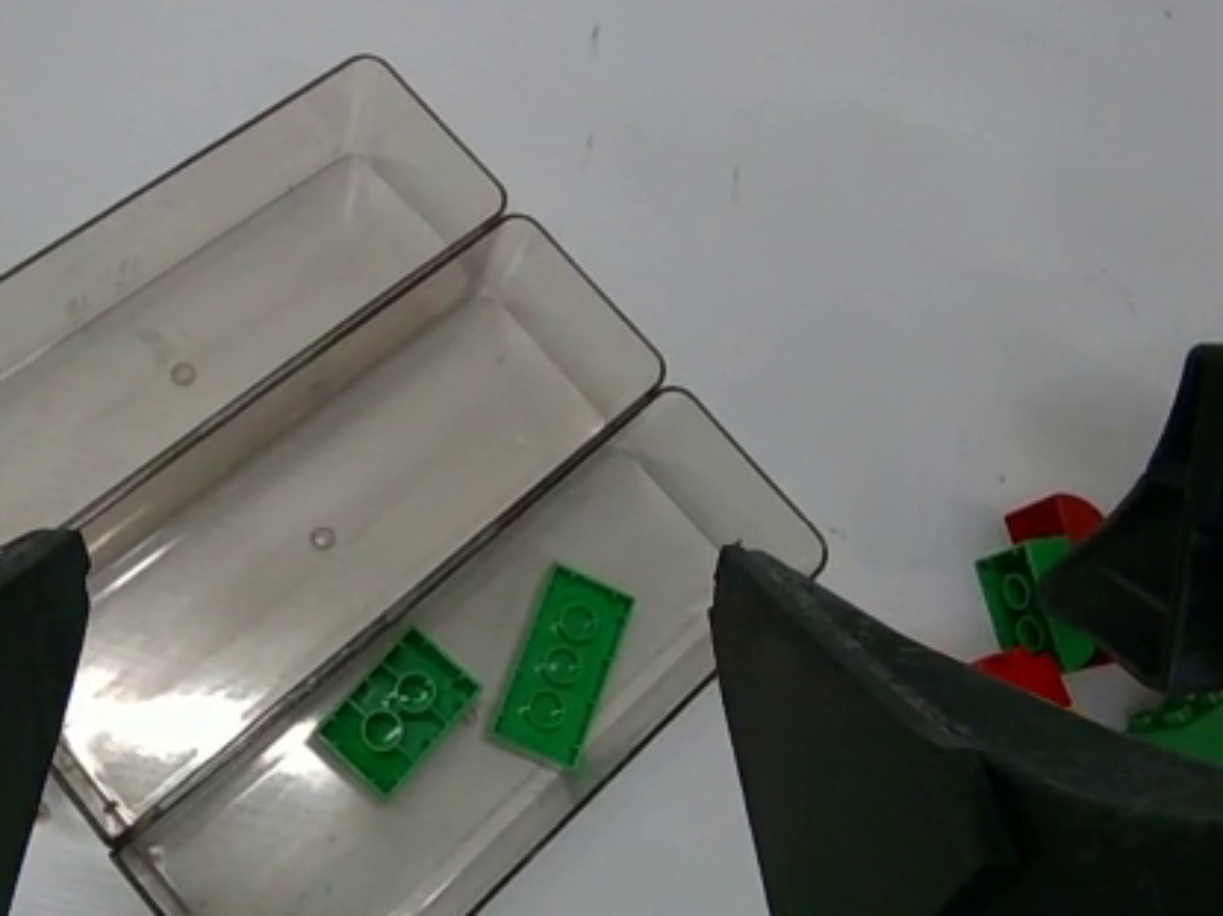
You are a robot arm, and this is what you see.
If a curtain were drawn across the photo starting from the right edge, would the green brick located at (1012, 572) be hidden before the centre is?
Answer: yes
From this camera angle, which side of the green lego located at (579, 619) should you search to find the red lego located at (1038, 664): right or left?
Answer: right
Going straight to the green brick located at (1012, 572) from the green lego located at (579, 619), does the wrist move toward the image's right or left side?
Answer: right
